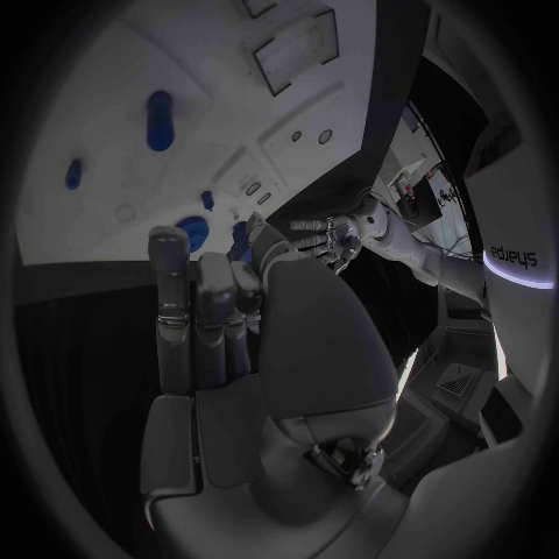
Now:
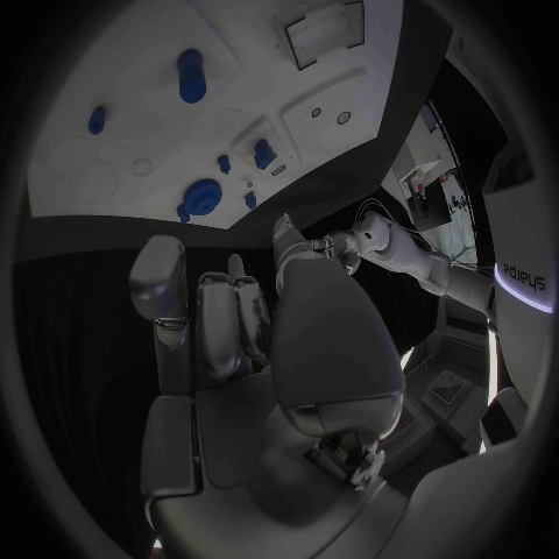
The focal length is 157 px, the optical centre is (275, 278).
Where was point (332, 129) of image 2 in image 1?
[314, 150]
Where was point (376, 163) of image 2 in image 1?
[362, 175]
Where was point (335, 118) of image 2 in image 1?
[317, 138]
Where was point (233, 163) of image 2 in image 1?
[217, 198]
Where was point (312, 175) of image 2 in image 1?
[299, 197]
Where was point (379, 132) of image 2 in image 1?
[362, 144]
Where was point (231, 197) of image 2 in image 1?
[218, 231]
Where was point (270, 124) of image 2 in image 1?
[251, 154]
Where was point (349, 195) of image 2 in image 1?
[339, 209]
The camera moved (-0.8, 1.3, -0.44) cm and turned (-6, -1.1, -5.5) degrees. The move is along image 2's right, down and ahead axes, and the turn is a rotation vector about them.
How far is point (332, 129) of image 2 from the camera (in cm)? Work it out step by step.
In image 1: (314, 150)
Lens distortion: too large to triangulate
Depth ~ 18.4 cm
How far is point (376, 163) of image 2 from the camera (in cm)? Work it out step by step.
In image 1: (362, 175)
Lens distortion: too large to triangulate
Depth ~ 33.1 cm
